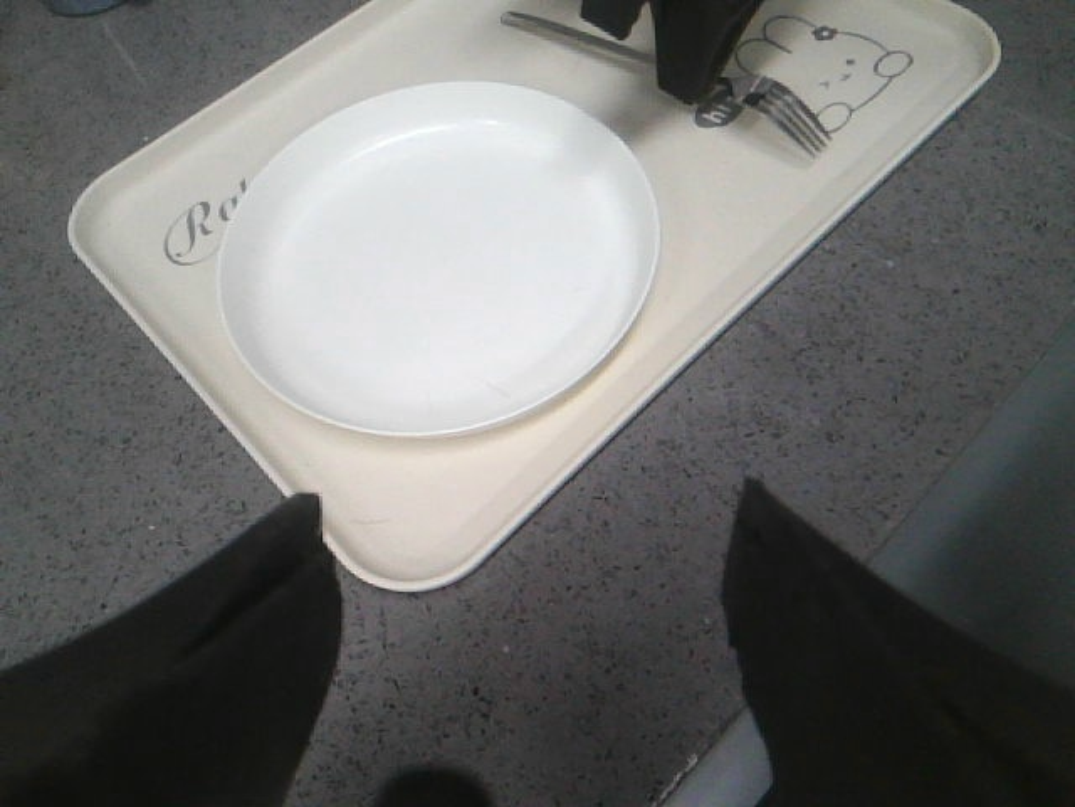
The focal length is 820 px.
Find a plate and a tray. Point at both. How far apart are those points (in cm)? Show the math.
Plate: pixel (439, 259), depth ≈ 36.3 cm
Tray: pixel (420, 511), depth ≈ 30.4 cm
Gap across the image ≈ 10.1 cm
Depth gap = 36.3 − 30.4 = 5.9 cm
Distance = √(gap across the image² + depth gap²) = √(10.1² + 5.9²) = 11.7 cm
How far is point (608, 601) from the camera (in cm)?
28.1
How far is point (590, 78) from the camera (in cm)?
41.5
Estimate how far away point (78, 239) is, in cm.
37.6
